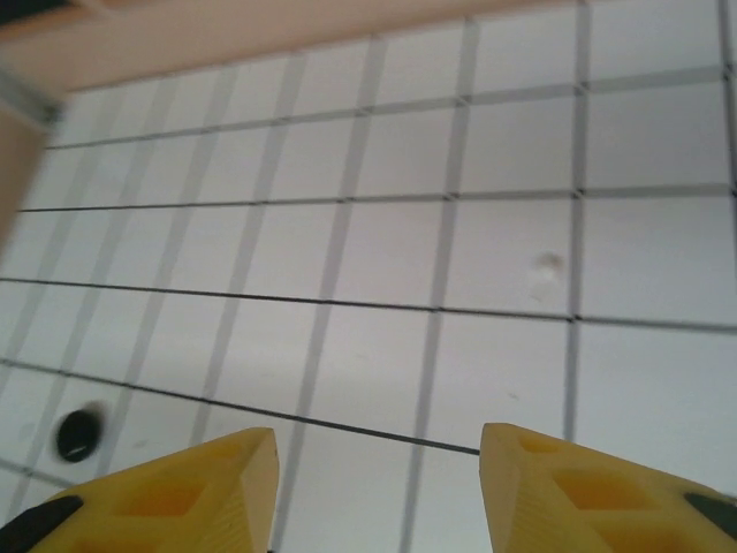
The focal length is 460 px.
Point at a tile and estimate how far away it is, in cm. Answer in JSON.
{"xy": [510, 252], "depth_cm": 35.3}
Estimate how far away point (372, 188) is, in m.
0.42
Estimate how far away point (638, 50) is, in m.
0.37
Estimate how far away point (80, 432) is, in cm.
43.2
